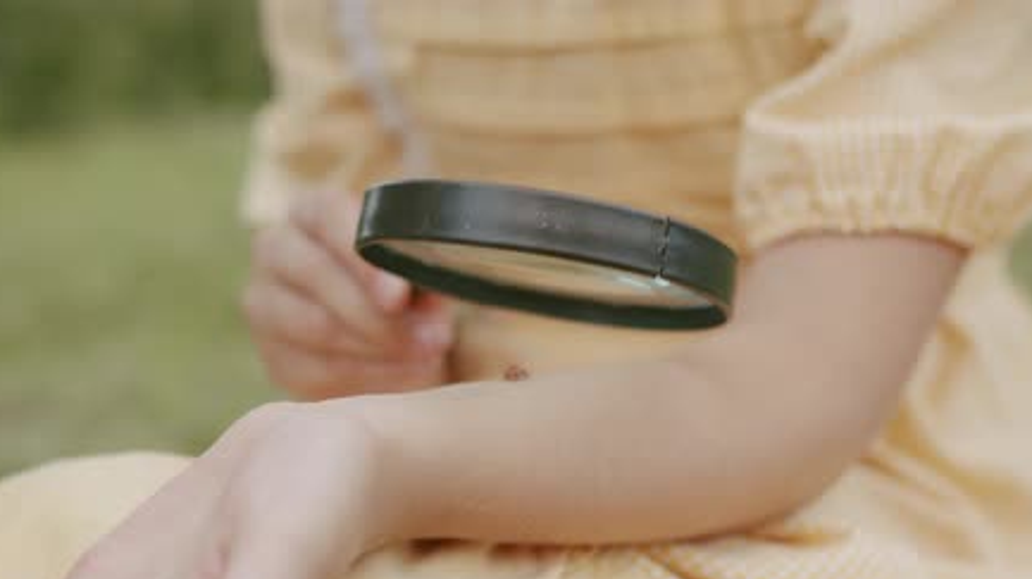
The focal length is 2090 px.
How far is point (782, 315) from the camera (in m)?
0.663
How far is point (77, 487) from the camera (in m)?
0.596
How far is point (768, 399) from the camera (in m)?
0.643
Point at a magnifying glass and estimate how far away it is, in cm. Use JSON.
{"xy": [546, 253], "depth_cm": 52.5}
